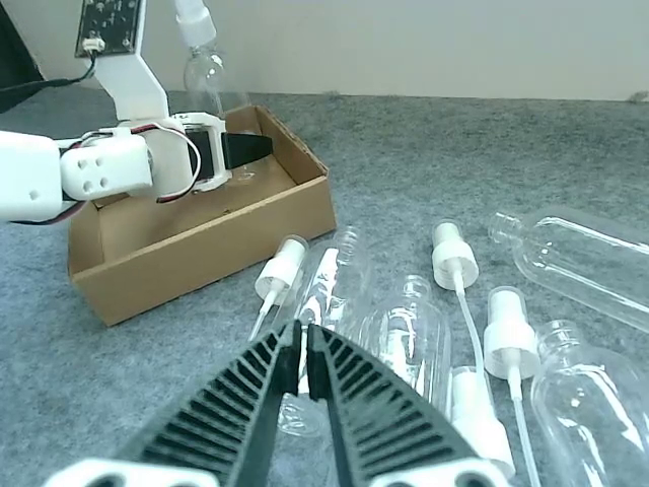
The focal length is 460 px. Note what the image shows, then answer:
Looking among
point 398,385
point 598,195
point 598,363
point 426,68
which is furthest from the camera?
point 426,68

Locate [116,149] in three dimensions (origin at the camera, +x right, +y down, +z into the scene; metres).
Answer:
(-0.115, -0.050, 0.241)

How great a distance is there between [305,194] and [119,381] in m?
0.14

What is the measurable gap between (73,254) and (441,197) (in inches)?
9.11

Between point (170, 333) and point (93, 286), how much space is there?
4.8 cm

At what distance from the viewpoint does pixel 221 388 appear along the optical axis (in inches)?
3.87

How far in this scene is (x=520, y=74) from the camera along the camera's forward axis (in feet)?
1.28

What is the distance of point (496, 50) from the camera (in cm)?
38.5

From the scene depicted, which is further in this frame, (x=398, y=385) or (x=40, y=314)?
(x=40, y=314)

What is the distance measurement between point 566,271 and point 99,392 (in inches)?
9.89

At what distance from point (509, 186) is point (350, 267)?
126 mm

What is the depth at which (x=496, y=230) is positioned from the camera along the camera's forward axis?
263 mm

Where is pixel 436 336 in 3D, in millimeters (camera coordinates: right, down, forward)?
(50, 46, 228)

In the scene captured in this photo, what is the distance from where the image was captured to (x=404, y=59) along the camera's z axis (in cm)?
42.1

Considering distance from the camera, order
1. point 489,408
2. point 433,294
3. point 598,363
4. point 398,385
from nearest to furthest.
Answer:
1. point 398,385
2. point 489,408
3. point 598,363
4. point 433,294

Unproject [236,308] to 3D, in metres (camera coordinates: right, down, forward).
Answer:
(-0.057, 0.037, 0.264)

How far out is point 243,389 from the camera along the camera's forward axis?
0.328 feet

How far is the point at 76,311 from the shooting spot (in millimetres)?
284

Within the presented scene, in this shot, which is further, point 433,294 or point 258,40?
point 258,40

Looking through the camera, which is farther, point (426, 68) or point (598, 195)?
point (426, 68)

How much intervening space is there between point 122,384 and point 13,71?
0.58 m

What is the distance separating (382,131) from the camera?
39.6 centimetres

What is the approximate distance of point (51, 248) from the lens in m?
0.34
